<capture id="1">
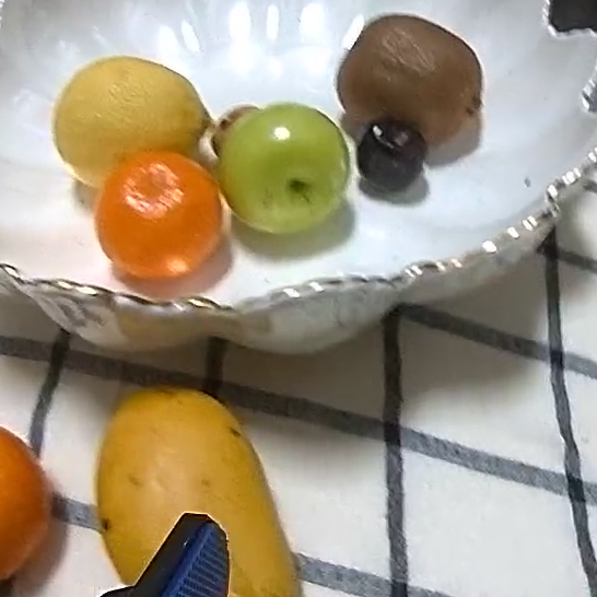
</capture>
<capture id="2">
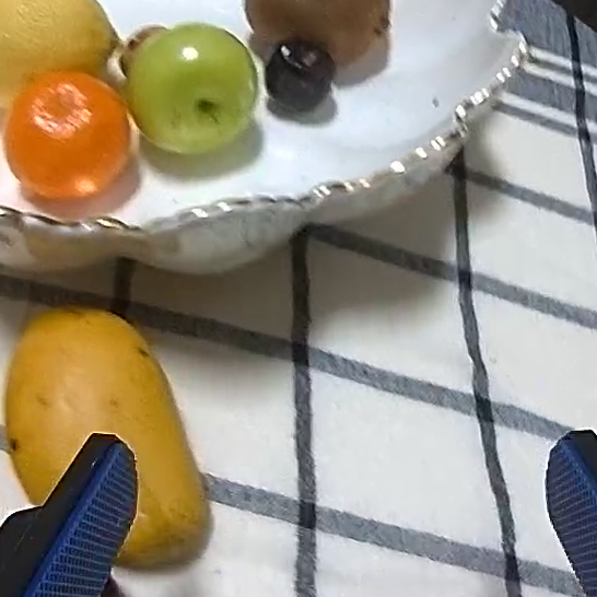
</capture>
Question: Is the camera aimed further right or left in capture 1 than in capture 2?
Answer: Left.

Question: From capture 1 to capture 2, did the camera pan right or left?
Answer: Right.

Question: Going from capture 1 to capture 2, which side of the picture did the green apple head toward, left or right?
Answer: Left.

